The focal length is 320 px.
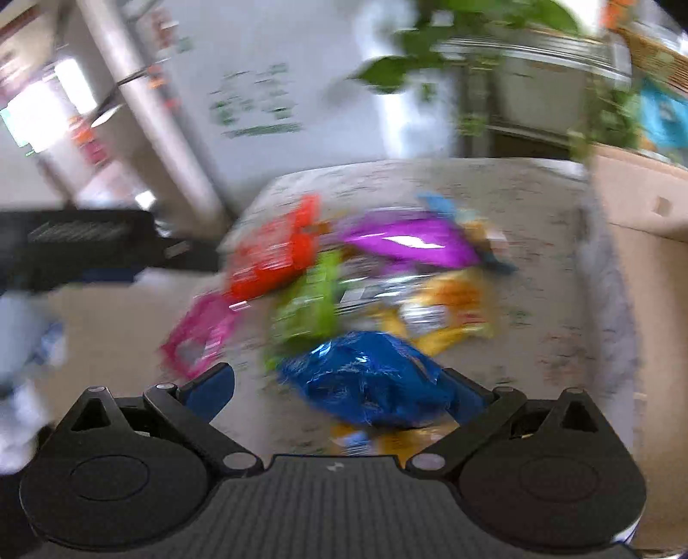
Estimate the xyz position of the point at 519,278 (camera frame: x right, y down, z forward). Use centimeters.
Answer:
(15.6, -1.3, 23.8)

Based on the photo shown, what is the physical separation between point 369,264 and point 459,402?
5.65 inches

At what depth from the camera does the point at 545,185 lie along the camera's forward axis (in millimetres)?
306

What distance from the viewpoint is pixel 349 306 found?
20.8 centimetres

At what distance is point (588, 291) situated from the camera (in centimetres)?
20.7

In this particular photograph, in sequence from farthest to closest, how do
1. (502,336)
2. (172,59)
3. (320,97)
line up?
(172,59)
(320,97)
(502,336)

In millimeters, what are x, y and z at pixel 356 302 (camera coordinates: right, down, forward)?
(14, 6, 206)

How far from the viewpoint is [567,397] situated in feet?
0.231

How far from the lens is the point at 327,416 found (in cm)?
21.3

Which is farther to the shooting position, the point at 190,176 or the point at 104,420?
the point at 190,176

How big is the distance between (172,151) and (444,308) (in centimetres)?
74.6

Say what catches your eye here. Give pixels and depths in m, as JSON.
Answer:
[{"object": "yellow packet", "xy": [447, 318], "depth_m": 0.216}, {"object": "blue foil packet", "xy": [366, 379], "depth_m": 0.144}]

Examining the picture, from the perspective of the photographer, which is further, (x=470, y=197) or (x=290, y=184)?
(x=290, y=184)

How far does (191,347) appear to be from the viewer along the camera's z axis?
27.1cm

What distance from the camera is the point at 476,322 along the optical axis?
0.206m

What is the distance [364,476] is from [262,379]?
20.7 cm

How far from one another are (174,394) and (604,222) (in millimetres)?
276

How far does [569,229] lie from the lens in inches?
10.01
